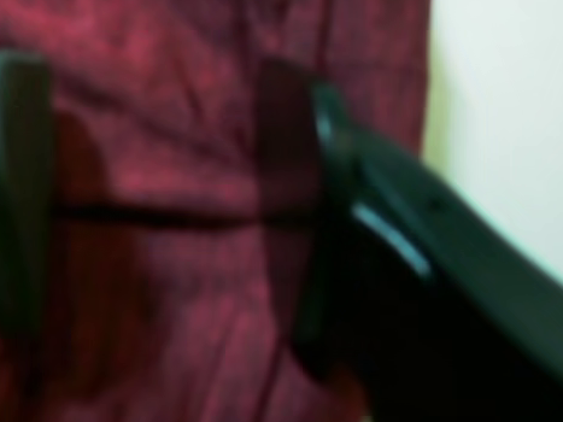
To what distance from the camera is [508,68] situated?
5.98 inches

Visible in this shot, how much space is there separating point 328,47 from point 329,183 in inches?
1.64

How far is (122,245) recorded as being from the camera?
11.8 centimetres

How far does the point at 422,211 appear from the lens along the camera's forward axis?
8.4 centimetres

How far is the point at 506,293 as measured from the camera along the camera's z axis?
0.071 metres

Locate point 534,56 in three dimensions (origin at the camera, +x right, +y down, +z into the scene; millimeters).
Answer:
(53, -34, 153)

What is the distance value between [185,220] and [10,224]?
1.53 inches

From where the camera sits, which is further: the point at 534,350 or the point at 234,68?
the point at 234,68

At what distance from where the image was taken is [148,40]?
0.121 meters

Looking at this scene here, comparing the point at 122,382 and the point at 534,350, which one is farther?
the point at 122,382

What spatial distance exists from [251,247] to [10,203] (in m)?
0.049

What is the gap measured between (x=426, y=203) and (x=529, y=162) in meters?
0.074

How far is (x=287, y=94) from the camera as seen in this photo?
10.5cm

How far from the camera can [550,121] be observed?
0.153 m

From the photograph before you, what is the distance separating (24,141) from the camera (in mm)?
93

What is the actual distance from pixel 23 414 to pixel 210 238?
0.045 meters

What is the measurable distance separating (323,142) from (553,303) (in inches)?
1.36

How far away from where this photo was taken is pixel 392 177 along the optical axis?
0.091 m

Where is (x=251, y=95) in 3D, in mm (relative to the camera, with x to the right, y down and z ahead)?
(-6, -21, 123)

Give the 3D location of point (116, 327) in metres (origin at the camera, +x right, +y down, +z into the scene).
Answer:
(-0.030, 0.021, 0.116)
